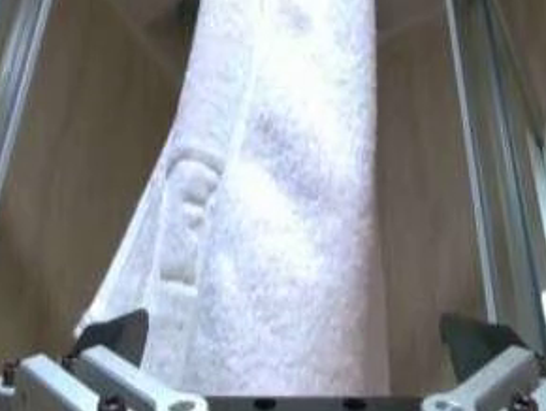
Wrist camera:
Q1. Along the viewing direction, how far away is the surface at 49,147, in millimetres?
A1. 1222 millimeters

Q2. Compare the depth of the surface at 142,31 and the spot near 285,82; which is closer to the camera?
A2. The spot near 285,82

Q3. Is the surface at 192,206 or the surface at 14,219 the nearer one?
A3. The surface at 192,206

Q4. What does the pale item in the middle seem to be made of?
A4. It seems to be made of a soft, fluffy fabric, like terry cloth.

Q5. How far does the camera sit from the surface at 300,114, in millimetres?
A5. 404 millimeters

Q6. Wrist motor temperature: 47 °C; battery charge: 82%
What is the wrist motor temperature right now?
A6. 47 °C

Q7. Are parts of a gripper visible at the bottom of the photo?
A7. Yes, on both sides.

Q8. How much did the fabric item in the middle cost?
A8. Can't tell from the photo.

